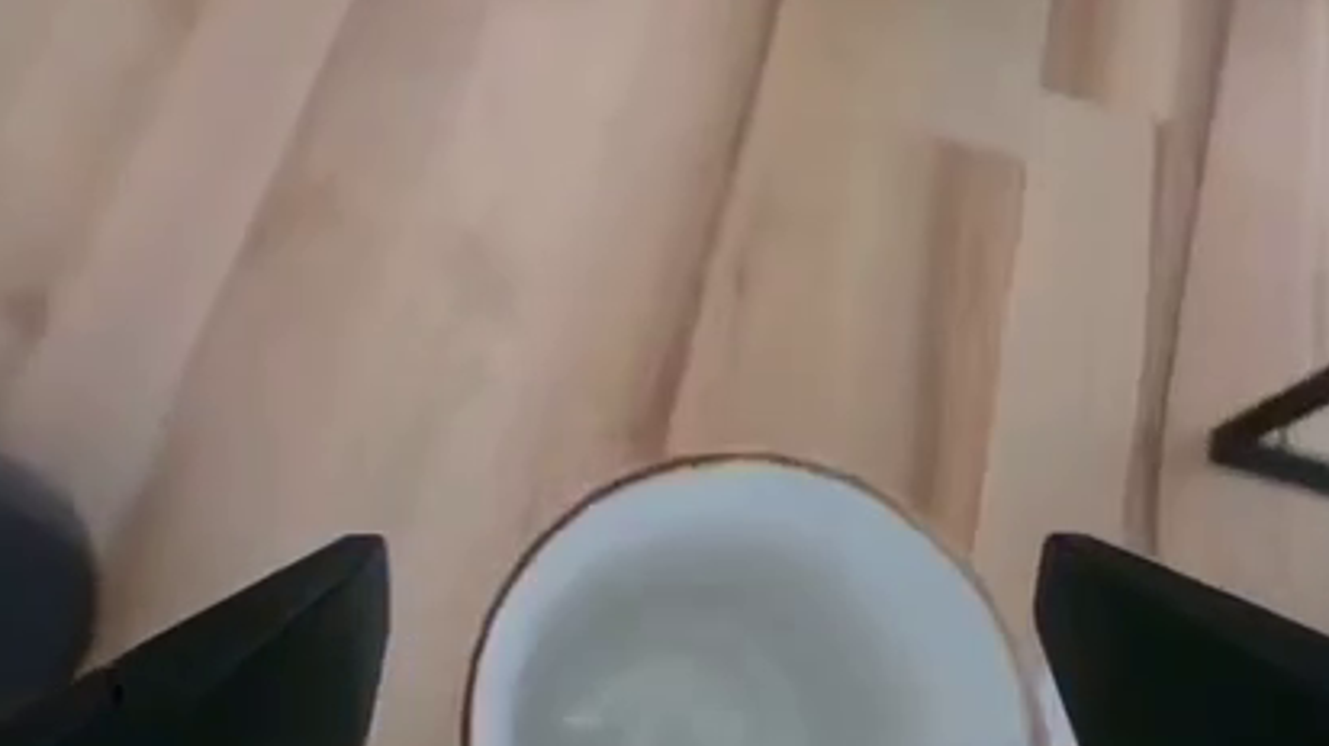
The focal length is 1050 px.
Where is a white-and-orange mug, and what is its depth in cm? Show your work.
Pixel: (735, 728)
Endpoints: (464, 710), (1024, 710)
Size in the image = 1024 - 464 = 560 px
Real size ≈ 9.0 cm
Distance = focal length · real size / size in the image = 1050 · 9.0 / 560 = 16.9 cm
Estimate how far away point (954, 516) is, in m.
0.303
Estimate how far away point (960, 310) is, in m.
0.326
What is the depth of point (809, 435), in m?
0.308
